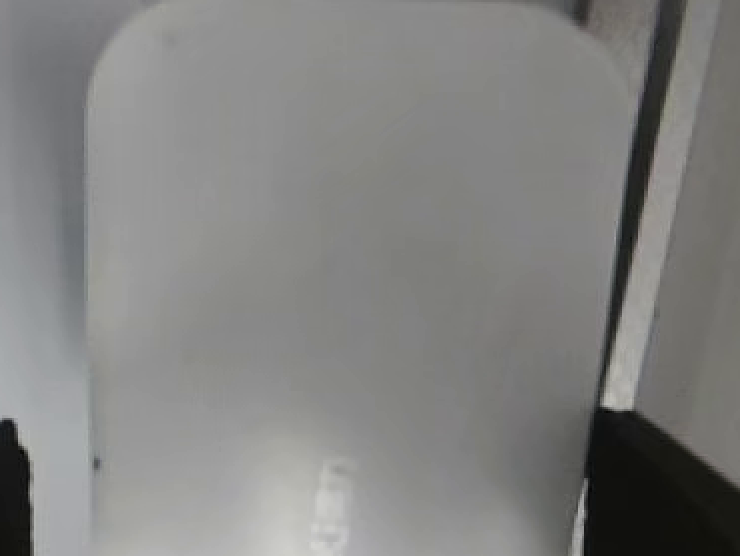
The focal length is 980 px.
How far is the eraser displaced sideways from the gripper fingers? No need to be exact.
right by 6 mm
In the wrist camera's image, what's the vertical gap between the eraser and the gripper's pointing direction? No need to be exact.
up by 19 mm
